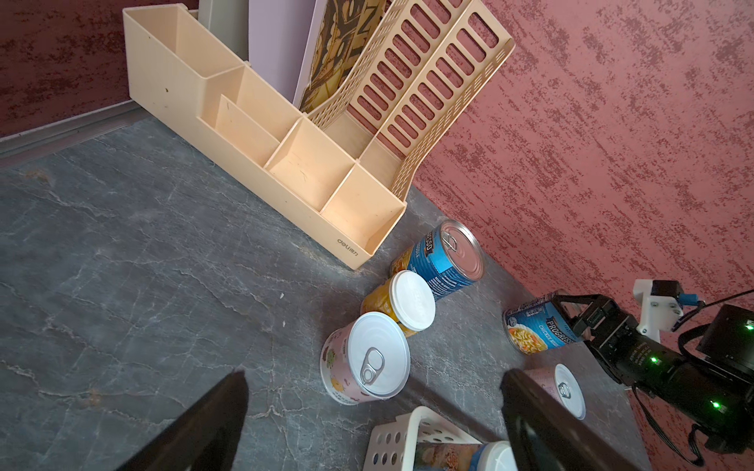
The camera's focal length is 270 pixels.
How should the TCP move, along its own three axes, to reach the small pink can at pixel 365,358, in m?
left by 0.008, down by 0.124 and forward by 0.111

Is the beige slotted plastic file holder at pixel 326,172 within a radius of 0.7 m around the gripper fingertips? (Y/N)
Y

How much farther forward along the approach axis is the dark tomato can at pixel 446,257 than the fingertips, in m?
0.214

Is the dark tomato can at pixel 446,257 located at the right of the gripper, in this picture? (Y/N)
Y

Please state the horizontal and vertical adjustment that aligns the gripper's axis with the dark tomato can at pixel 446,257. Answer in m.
right by 0.088 and down by 0.083

